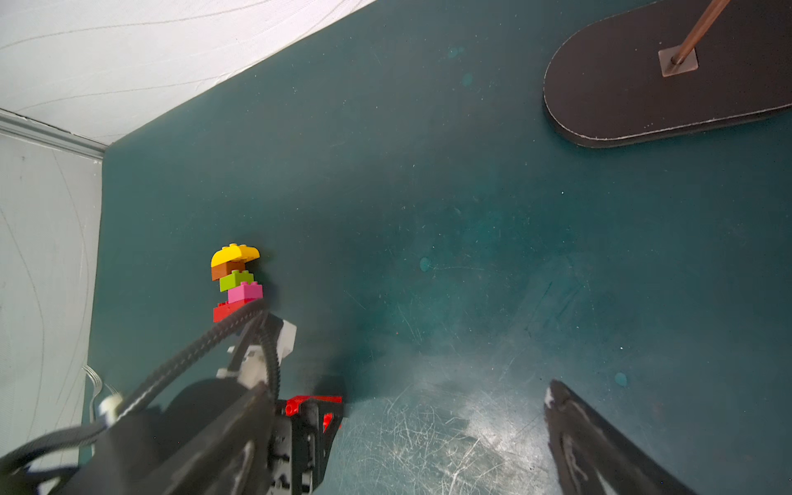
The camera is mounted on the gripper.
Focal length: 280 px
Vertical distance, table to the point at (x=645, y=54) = 18 millimetres
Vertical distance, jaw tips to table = 226 millimetres
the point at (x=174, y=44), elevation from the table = 86 millimetres
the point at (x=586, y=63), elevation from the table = 17 millimetres
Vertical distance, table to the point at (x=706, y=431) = 0 millimetres
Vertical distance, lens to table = 321 millimetres
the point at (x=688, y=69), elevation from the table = 18 millimetres
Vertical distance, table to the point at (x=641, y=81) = 18 millimetres
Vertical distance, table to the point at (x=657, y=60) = 18 millimetres
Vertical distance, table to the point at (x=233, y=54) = 32 millimetres
